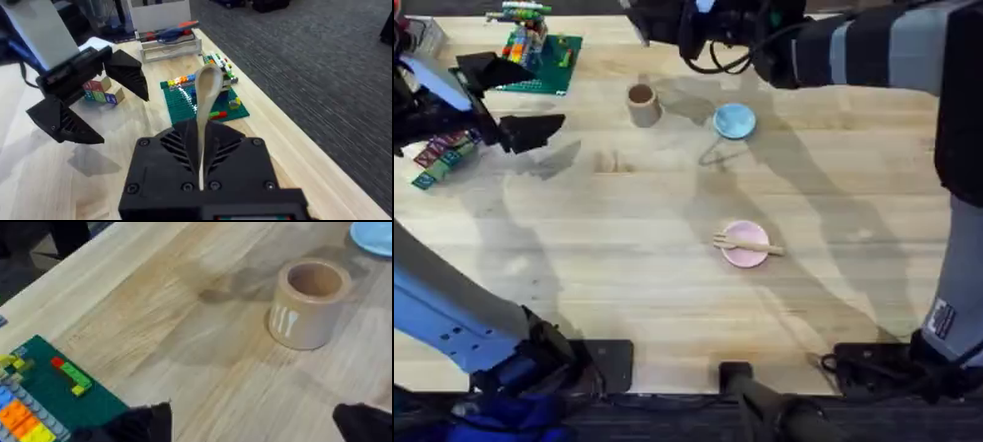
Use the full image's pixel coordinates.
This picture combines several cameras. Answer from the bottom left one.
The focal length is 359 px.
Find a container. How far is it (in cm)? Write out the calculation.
Location: (310, 302)
Edges: (285, 345), (325, 259)
Size in the image = sqrt((325 - 285)**2 + (345 - 259)**2) = 95 px
Physical size ~ 7.9 cm
Depth = focal length * physical size / size in the image = 359 * 7.9 / 95 = 29.9 cm
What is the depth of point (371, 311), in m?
0.35
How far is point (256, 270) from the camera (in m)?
0.39
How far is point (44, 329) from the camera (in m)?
0.36
